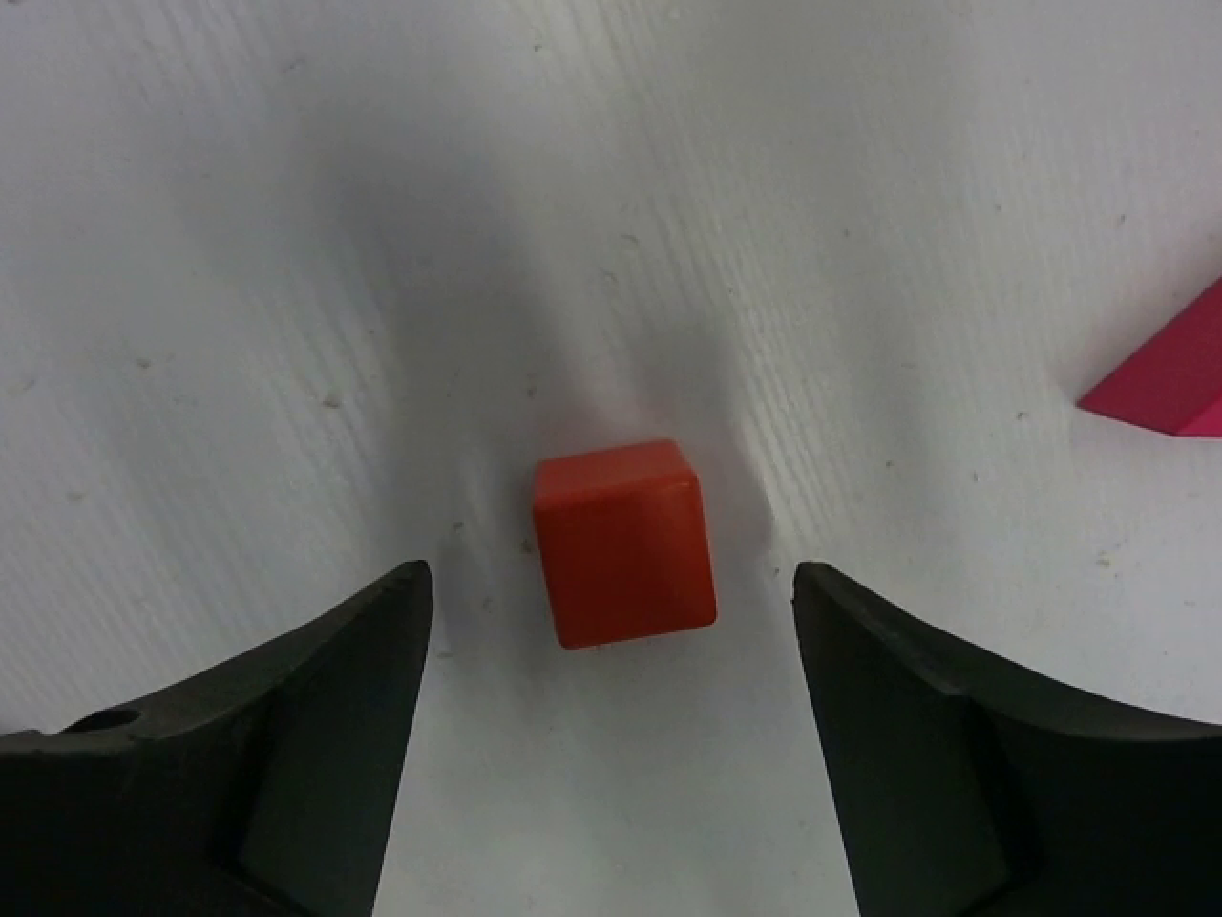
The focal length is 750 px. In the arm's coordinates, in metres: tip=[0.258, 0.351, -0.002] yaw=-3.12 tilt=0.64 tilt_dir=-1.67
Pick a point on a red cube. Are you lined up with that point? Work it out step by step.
Red cube: pixel (625, 543)
Going straight down, the gripper lands at: (619, 560)
Error right in the picture ≈ 0.000 m
Error up in the picture ≈ 0.010 m
Picture right, in the arm's axes = (cos(yaw), sin(yaw)) = (cos(-3.12), sin(-3.12)) = (-1.000, -0.022)
Picture up, in the arm's axes = (-sin(yaw), cos(yaw)) = (0.022, -1.000)
Move = error right × picture right + error up × picture up = 0.000 × (-1.000, -0.022) + 0.010 × (0.022, -1.000) = (0.000, -0.010) m
Target = tip + move = (0.258, 0.351) + (0.000, -0.010) = (0.258, 0.341) m
Distance to move = √(0.000² + (-0.010)²) = 0.010 m
Lined up (within 0.02 m)? 0.010 < 0.02, so yes
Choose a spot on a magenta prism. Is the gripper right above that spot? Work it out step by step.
Magenta prism: pixel (1165, 373)
Going straight down, the gripper lands at: (619, 560)
Error right in the picture ≈ 0.110 m
Error up in the picture ≈ 0.037 m
Picture right, in the arm's axes = (cos(yaw), sin(yaw)) = (cos(-3.12), sin(-3.12)) = (-1.000, -0.022)
Picture up, in the arm's axes = (-sin(yaw), cos(yaw)) = (0.022, -1.000)
Move = error right × picture right + error up × picture up = 0.110 × (-1.000, -0.022) + 0.037 × (0.022, -1.000) = (-0.109, -0.039) m
Target = tip + move = (0.258, 0.351) + (-0.109, -0.039) = (0.149, 0.312) m
Distance to move = √((-0.109)² + (-0.039)²) = 0.116 m
Lined up (within 0.02 m)? 0.116 ≥ 0.02, so no
